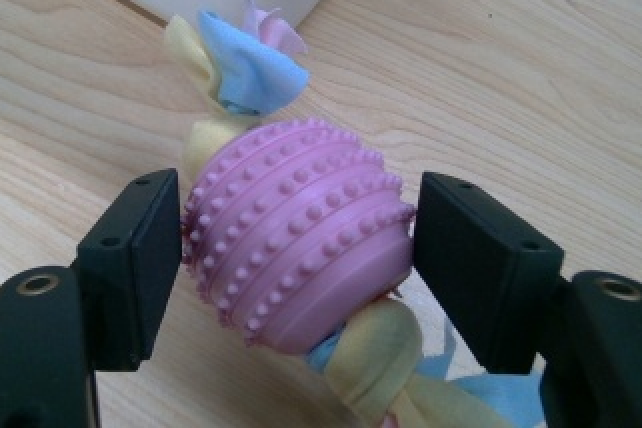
Q1. In the real world, how wide is the pink knobbed ball? Answer in a sentence.
A1. The pink knobbed ball measures 5.2 cm across.

Q2. I'd like the distance from the camera to the pink knobbed ball. Answer in a sentence.
A2. The photo places the pink knobbed ball at a depth of 8.8 cm.

